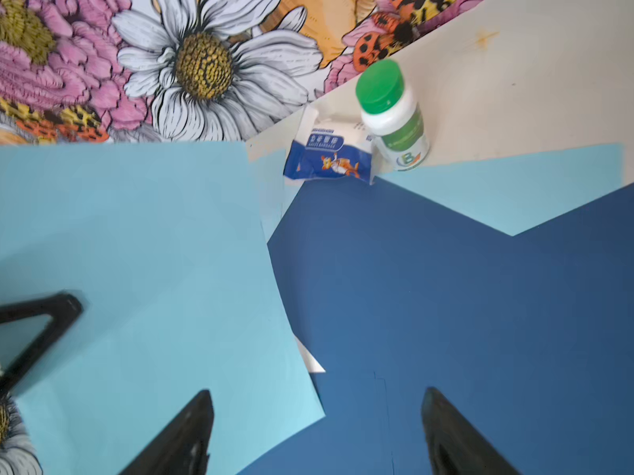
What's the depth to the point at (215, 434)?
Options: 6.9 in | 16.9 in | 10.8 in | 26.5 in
10.8 in
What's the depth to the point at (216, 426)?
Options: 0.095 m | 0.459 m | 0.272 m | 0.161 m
0.272 m
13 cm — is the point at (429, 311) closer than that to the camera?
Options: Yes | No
No
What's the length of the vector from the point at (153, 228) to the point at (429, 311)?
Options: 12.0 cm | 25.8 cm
25.8 cm
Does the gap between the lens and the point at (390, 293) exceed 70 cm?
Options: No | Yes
No
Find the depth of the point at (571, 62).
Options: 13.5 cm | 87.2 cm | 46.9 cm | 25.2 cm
25.2 cm
